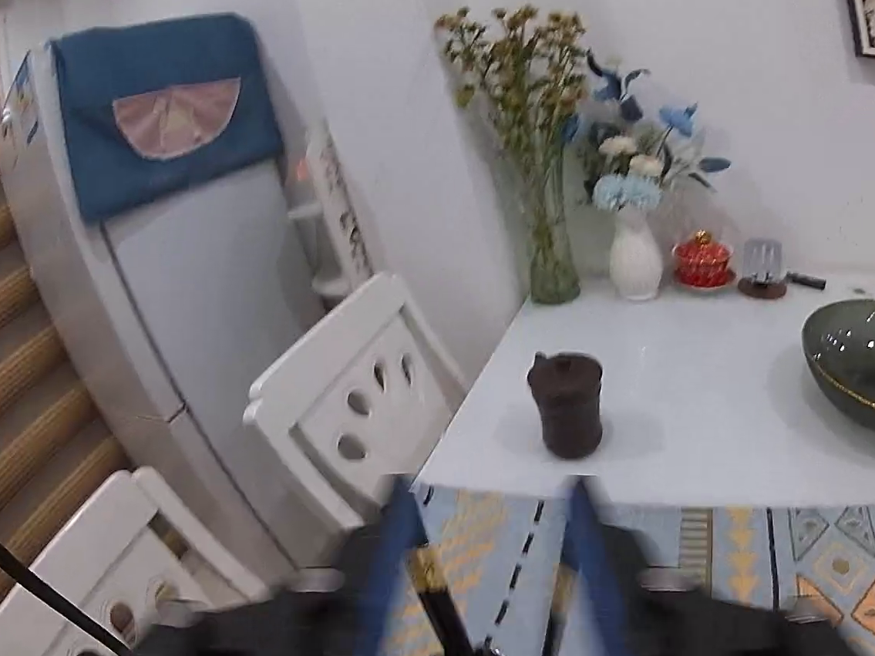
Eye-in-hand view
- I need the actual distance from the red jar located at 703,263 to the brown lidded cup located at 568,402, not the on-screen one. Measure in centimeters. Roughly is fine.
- approx 45 cm
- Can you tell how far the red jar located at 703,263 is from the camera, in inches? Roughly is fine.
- Looks like 29 in.
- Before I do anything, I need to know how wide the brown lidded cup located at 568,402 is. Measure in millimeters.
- Around 65 mm across.
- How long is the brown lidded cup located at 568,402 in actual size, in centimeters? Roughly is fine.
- Around 12 cm, longest side.
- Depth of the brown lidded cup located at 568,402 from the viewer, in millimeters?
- 465 mm or so.
